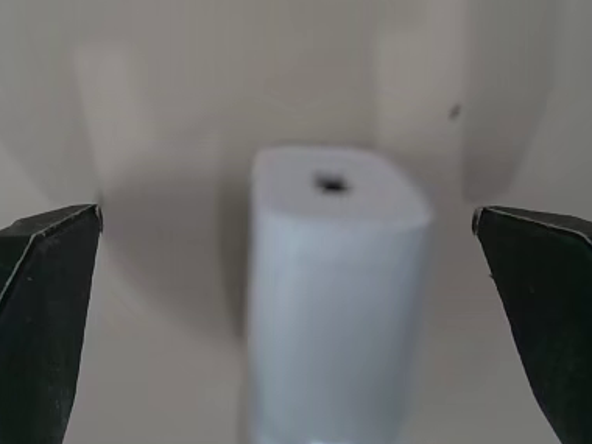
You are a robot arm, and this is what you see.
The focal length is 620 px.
1. Find the depth of the white charger @ 332,301. Round it. Use a full sentence.
From where the picture was taken, the white charger @ 332,301 is about 8 centimeters away.
2. How far does the camera sit from the spot at pixel 133,56? Round it. Use a full sentence.
In this image, the depth of the spot at pixel 133,56 is roughly 10 centimeters.
3. Give the depth of the spot at pixel 547,304 relative to the camera. Round it. Tell me briefly.
The spot at pixel 547,304 sits 9 centimeters from the camera.
4. What's the distance to the spot at pixel 306,377 from the camera position? Round it. Use a full sentence.
The distance from the camera to the spot at pixel 306,377 is 8 centimeters.
5. Which of the two, the spot at pixel 535,267 or the spot at pixel 457,190, is further from the camera? Use a full sentence.
In this photo, of the spot at pixel 535,267 and the spot at pixel 457,190, the more distant one is the spot at pixel 457,190.
6. Depth reading at the spot at pixel 74,148? Round it. Tell me briefly.
The depth of the spot at pixel 74,148 is 10 centimeters.
7. At what distance from the camera does the spot at pixel 254,70 appear? Round it. Use a full sentence.
From the viewpoint of this photo, the spot at pixel 254,70 is 10 centimeters away.
